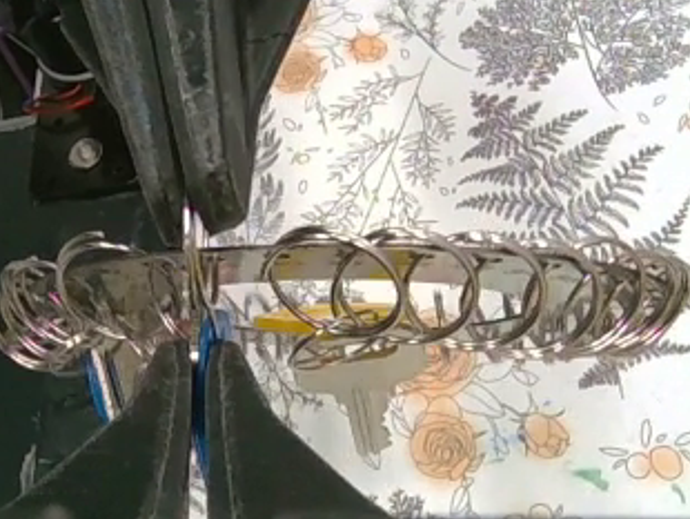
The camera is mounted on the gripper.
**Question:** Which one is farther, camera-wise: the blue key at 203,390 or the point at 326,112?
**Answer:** The point at 326,112

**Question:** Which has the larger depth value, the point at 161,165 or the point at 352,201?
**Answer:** The point at 352,201

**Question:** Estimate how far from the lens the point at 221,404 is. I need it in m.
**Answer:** ~0.109 metres

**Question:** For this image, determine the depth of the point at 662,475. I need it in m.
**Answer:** ~0.351 metres

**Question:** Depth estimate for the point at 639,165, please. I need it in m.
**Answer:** ~0.412 metres

